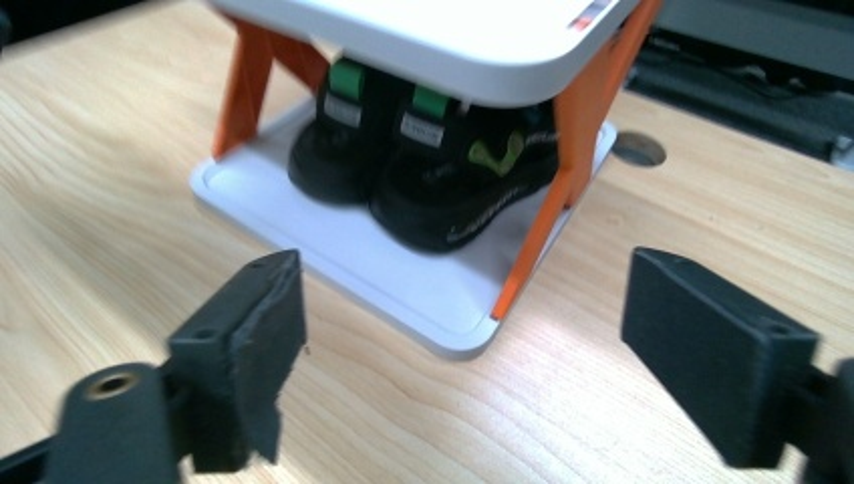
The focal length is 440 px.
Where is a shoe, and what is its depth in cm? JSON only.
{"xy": [343, 146], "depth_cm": 28.9}
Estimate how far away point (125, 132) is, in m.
0.344
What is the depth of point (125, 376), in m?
0.060
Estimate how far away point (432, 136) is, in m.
0.250
